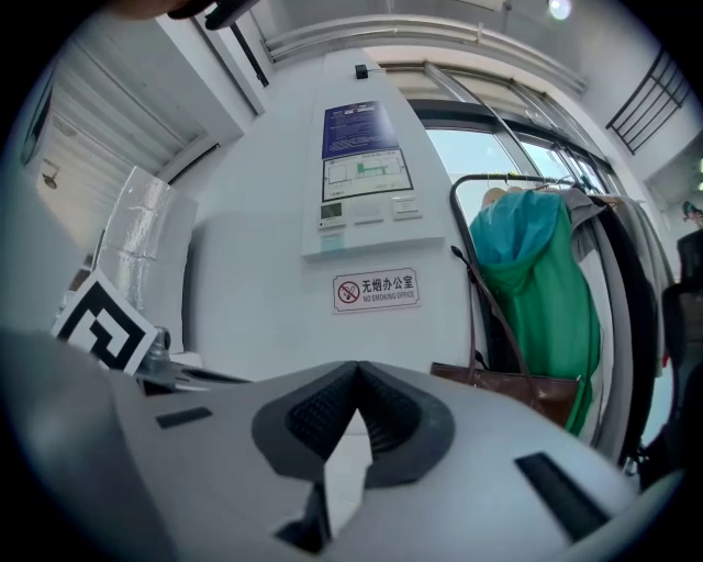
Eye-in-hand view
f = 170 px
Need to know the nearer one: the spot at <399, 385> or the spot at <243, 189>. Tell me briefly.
Looks like the spot at <399, 385>.
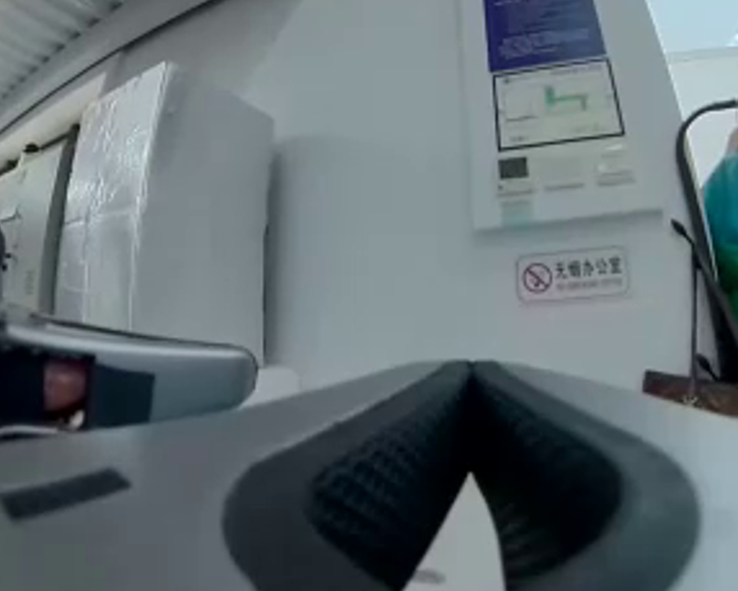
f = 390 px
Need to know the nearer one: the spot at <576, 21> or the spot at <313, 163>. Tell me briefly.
Looks like the spot at <576, 21>.
